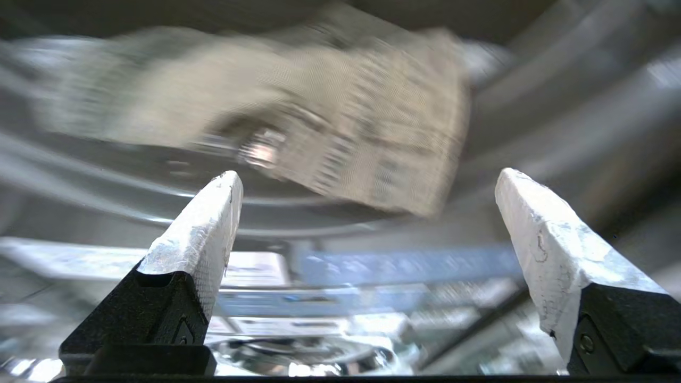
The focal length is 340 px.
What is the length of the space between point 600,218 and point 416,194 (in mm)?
227

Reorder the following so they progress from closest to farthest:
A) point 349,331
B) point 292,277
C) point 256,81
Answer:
point 256,81 → point 292,277 → point 349,331

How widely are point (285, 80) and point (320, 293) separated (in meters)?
0.311

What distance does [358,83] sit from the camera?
0.188 metres

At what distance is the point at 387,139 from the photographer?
0.197 meters

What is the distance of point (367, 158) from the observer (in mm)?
203

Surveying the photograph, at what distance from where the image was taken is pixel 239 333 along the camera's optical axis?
606 millimetres

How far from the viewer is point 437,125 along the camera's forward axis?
0.195 metres

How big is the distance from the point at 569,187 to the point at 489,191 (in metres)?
0.066

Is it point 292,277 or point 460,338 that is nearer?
point 292,277

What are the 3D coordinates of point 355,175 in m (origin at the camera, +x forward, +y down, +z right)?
(0.208, -0.010, 0.007)

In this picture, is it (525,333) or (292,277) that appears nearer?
(292,277)

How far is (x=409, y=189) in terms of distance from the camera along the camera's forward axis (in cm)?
20.7

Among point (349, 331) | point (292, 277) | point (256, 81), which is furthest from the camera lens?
point (349, 331)

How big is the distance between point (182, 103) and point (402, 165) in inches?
5.22

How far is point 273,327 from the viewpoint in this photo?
58.2 centimetres

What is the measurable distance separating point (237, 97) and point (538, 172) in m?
0.229

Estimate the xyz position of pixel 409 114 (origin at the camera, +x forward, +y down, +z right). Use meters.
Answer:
(0.193, -0.043, 0.037)

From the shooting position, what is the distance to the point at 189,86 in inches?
7.84

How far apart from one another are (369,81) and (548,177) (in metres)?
0.180

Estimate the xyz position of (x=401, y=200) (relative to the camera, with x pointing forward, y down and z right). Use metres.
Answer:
(0.210, 0.005, 0.035)

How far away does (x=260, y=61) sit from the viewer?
0.189m
